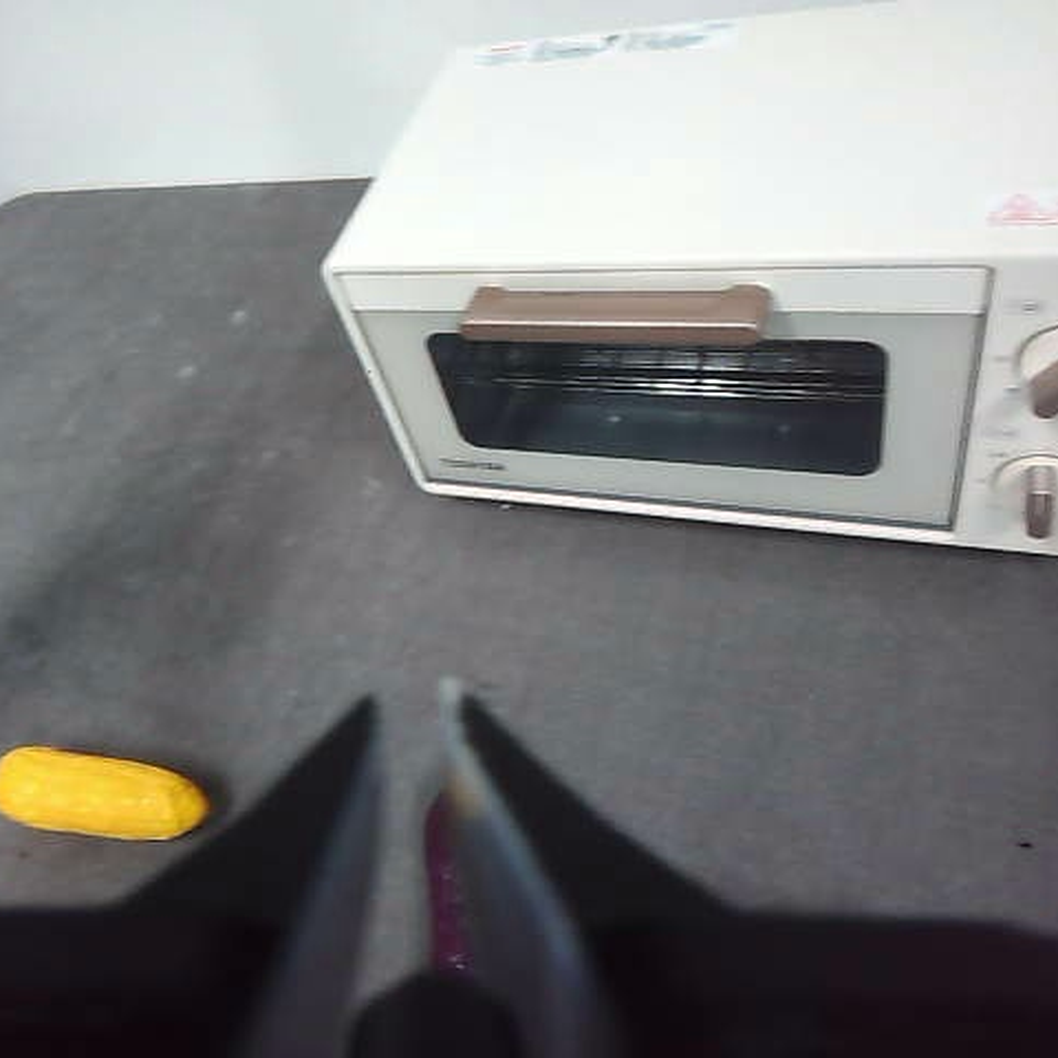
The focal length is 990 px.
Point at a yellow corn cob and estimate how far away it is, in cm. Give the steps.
Pixel: (42, 787)
Opposite edges: (91, 834), (104, 756)
Apparent size = √((104 − 91)² + (834 − 756)²) = 79 px
True size ≈ 4.1 cm
Depth = focal length × true size / apparent size = 990 × 4.1 / 79 = 51.4 cm
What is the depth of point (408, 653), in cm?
58.1
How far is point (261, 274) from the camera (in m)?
0.877
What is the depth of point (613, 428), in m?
0.581
